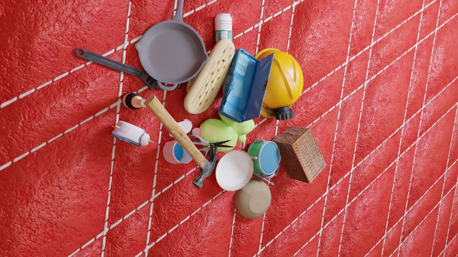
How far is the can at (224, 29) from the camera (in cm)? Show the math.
Opposite edges: (223, 13), (223, 38)
Real size ≈ 8.1 cm
Size in pixels = 38 - 13 = 25 px
Focal length ≈ 330 px
Distance = focal length · real size / size in pixels = 330 · 8.1 / 25 = 106.9 cm
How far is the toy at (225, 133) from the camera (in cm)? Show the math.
Opposite edges: (197, 130), (252, 130)
Real size ≈ 18.1 cm
Size in pixels = 252 - 197 = 55 px
Distance = focal length · real size / size in pixels = 330 · 18.1 / 55 = 108.6 cm
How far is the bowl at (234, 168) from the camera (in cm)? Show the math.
Opposite edges: (235, 149), (234, 190)
Real size ≈ 14.2 cm
Size in pixels = √((235 - 234)² + (190 - 149)²) = 41 px
Distance = focal length · real size / size in pixels = 330 · 14.2 / 41 = 114.3 cm
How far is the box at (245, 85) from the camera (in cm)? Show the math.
Opposite edges: (253, 56), (236, 121)
Real size ≈ 20.9 cm
Size in pixels = √((253 - 236)² + (121 - 56)²) = 67 px
Distance = focal length · real size / size in pixels = 330 · 20.9 / 67 = 102.9 cm
